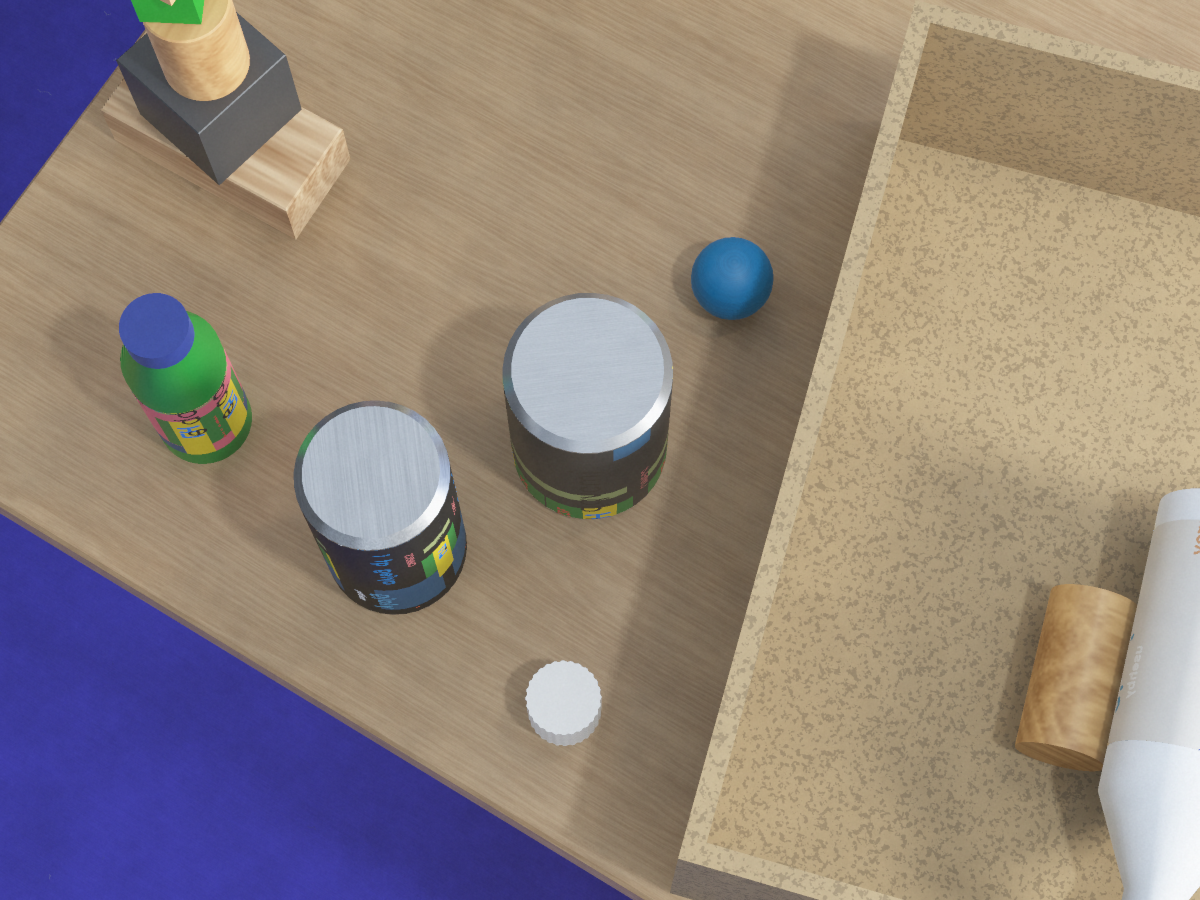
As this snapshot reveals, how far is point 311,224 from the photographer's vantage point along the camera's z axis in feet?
3.51

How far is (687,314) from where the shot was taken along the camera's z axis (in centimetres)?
105.6

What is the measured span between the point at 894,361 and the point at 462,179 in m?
0.23

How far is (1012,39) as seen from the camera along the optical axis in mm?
967

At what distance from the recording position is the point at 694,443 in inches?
40.75

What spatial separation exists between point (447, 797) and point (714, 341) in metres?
0.80

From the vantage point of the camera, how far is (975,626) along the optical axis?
1.00 meters

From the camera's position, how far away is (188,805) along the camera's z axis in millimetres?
1754

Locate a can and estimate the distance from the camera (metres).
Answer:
[588,404], 0.925 metres

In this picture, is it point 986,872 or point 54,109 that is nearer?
point 986,872

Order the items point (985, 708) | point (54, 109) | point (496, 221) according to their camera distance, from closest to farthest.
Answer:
point (985, 708), point (496, 221), point (54, 109)

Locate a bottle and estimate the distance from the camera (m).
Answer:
(183, 379), 0.941 m

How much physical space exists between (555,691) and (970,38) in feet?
1.15

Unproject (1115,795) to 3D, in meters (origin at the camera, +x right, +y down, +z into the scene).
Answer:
(0.221, 0.148, 0.926)

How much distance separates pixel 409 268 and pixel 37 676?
2.822ft

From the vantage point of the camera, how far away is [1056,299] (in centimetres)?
105.4

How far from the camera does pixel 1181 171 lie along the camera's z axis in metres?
1.03

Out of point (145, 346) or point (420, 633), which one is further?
point (420, 633)

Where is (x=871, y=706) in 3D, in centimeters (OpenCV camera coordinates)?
(12.5, 11.8, 99.2)
